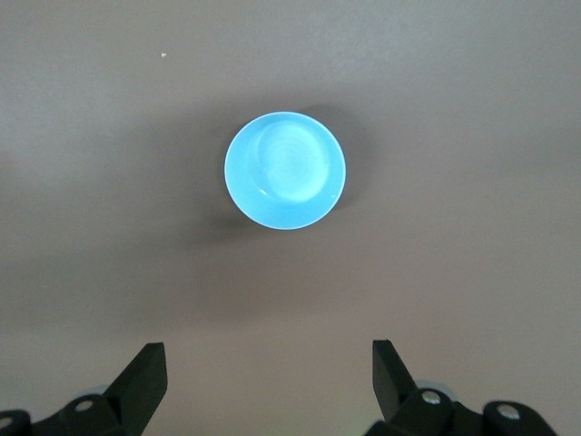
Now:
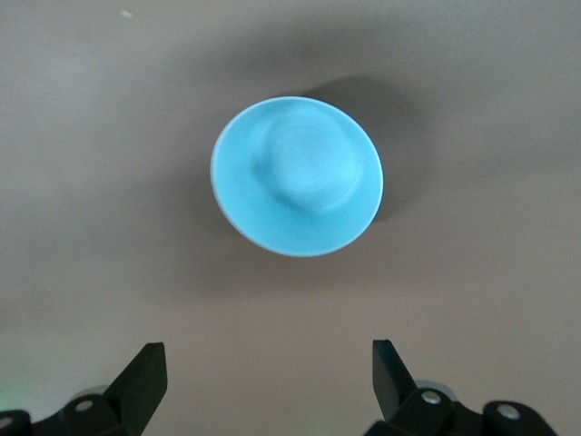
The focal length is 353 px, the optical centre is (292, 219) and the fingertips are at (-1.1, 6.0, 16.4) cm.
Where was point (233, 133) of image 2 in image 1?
[239, 140]
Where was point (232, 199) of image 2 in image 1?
[236, 189]
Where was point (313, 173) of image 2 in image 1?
[294, 173]
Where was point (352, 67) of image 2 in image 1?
[319, 97]
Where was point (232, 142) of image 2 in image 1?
[238, 147]
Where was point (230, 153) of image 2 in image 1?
[236, 155]
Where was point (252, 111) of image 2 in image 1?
[253, 124]
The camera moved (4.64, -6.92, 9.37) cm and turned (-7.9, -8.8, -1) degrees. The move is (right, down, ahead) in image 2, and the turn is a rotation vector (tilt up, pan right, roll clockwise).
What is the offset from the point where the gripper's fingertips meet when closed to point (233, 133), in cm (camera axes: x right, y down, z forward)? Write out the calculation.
In image 1: (239, 140)
Lens distortion: small
With the camera's turn undone = (239, 140) rotated by (7.9, 8.8, 1) degrees = (294, 88)
Disparity in x = 294 - 233 = 61 px
Pixels from centre = 294 - 292 = 2 px
Depth = (focal length * move right - pixels from centre * move ahead) / disparity = (353 * 4.64 - 2 * 9.37) / 61 = (1637.92 - 18.74) / 61 = 1619.18 / 61 = 26.5 cm
Right of the camera = (x - centre x) * depth / focal length = (233 - 292) * 26.5 / 353 = -4.4 cm
Down from the camera = (y - centre y) * depth / focal length = (133 - 219) * 26.5 / 353 = -6.5 cm
From the fingertips = (right, down, depth) - fingertips = (-4.4, -6.5, 26.5) - (-1.1, 6.0, 16.4) = (-3.3, -12.5, 10.1) cm
Would closing now pinch that exact spot? no
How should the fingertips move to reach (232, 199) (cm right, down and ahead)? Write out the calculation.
In image 1: (236, 189)
Lens distortion: small
With the camera's turn undone = (236, 189) rotated by (7.9, 8.8, 1) degrees = (291, 139)
Disparity in y = 139 - 199 = -60 px
Pixels from centre = 139 - 219 = -80 px
Depth = (focal length * move down - pixels from centre * move ahead) / disparity = (353 * (-6.92) - (-80) * 9.37) / (-60) = (-2442.76 - (-749.6)) / (-60) = -1693.16 / (-60) = 28.2 cm
Right of the camera = (x - centre x) * depth / focal length = (232 - 292) * 28.2 / 353 = -4.8 cm
Down from the camera = (y - centre y) * depth / focal length = (199 - 219) * 28.2 / 353 = -1.6 cm
From the fingertips = (right, down, depth) - fingertips = (-4.8, -1.6, 28.2) - (-1.1, 6.0, 16.4) = (-3.7, -7.6, 11.8) cm
Would closing now pinch that exact spot? no
